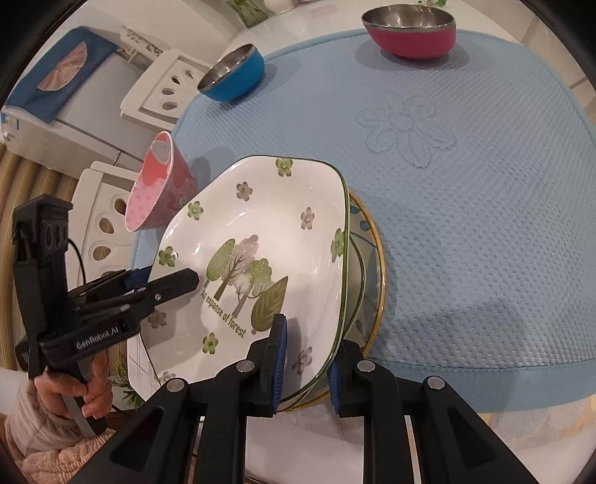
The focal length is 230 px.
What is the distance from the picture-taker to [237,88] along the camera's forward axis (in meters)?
0.26

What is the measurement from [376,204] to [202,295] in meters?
0.15

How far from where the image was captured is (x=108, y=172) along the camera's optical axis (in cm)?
35.5

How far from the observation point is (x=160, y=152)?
0.830 feet

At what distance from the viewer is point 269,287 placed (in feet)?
0.53

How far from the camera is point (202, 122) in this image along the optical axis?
32.3cm

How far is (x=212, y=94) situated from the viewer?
26.0cm

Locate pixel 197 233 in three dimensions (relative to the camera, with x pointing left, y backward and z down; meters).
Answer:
(0.083, -0.175, -0.024)

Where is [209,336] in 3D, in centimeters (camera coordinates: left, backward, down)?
(6.8, -16.2, 5.6)

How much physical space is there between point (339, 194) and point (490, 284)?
114 mm

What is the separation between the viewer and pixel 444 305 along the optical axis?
12.4cm

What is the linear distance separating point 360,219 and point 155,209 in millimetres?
206

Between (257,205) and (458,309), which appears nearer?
(458,309)

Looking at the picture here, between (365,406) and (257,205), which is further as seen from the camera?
(257,205)

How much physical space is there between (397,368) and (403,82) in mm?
265

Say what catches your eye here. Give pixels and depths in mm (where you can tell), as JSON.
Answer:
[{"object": "gold-rimmed plate", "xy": [376, 257]}, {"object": "embossed flower", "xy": [406, 130], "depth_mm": 159}]

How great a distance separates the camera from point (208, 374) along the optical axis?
0.14m

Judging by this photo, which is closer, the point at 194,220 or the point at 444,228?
the point at 444,228
